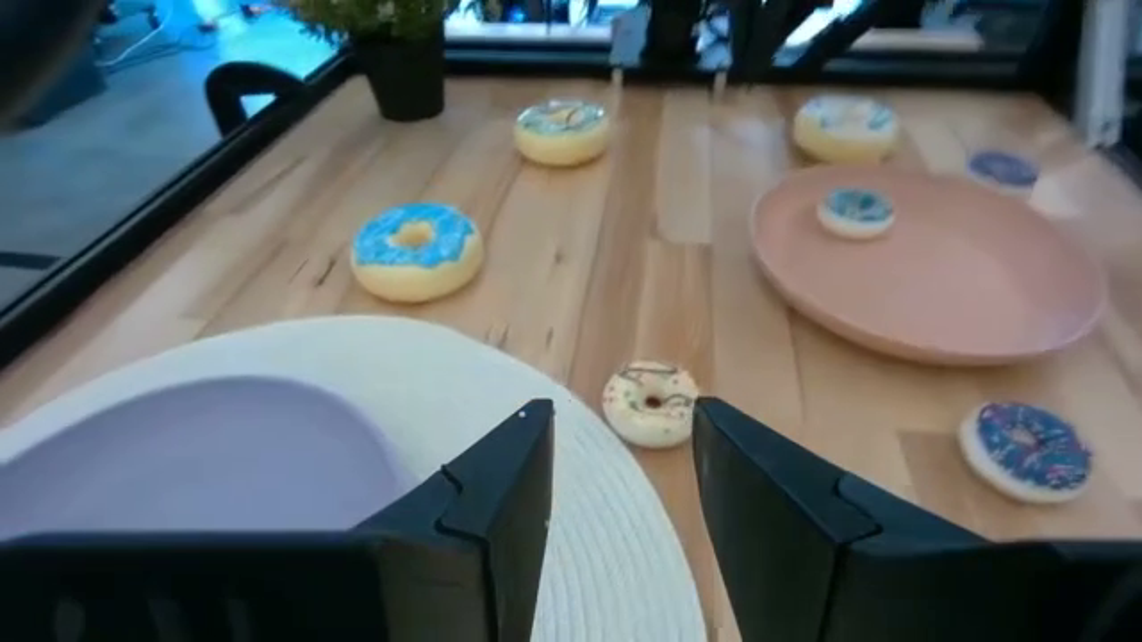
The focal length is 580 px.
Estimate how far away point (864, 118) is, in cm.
46.5
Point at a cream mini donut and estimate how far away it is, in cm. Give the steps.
Location: (561, 125)
Edges: (514, 132), (609, 132)
Span in pixels = 609 - 514 = 95 px
Physical span ≈ 7.8 cm
Depth = focal length * physical span / span in pixels = 580 * 7.8 / 95 = 47.6 cm
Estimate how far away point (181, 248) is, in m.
0.405
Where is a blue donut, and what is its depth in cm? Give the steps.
Location: (379, 250)
Edges: (357, 236), (470, 236)
Span in pixels = 470 - 357 = 113 px
Physical span ≈ 7.0 cm
Depth = focal length * physical span / span in pixels = 580 * 7.0 / 113 = 35.9 cm
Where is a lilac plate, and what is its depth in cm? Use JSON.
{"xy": [236, 453], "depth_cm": 26.5}
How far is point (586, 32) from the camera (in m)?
0.676
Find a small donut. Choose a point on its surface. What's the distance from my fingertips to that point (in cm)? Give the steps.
Where the fingertips would meet: at (628, 428), depth ≈ 11.0 cm
Small donut: at (418, 246), depth ≈ 35.2 cm
Forward = object depth - fingertip depth = 35.2 - 11.0 = 24.2 cm
Right of the fingertips ≈ -10.6 cm
Down from the fingertips ≈ -6.8 cm
Distance = sqrt(forward^2 + right^2 + down^2) = sqrt(24.2^2 + (-10.6)^2 + (-6.8)^2) = 27.3 cm
